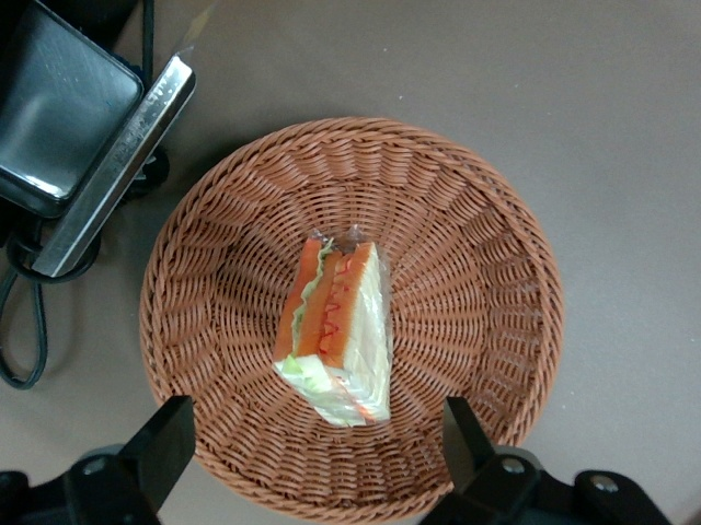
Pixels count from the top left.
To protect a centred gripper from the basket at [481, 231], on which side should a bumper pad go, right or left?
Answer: right
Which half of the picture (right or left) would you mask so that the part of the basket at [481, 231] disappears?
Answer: right
